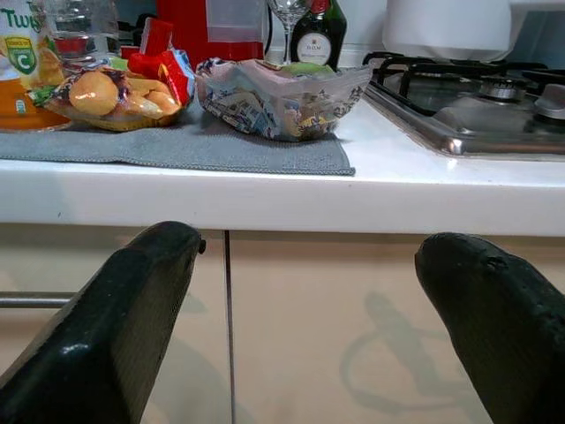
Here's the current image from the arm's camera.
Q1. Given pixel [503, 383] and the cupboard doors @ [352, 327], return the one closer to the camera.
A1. Pixel [503, 383] is closest.

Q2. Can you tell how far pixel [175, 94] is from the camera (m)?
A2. Somewhere near 0.249 metres.

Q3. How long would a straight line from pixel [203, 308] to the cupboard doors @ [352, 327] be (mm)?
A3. Close to 114 millimetres.

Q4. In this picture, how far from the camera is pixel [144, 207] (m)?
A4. About 0.203 metres.

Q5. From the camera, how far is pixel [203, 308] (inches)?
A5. 10.3 inches or so.

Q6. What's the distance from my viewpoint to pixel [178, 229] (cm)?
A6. 9.4 centimetres or so.

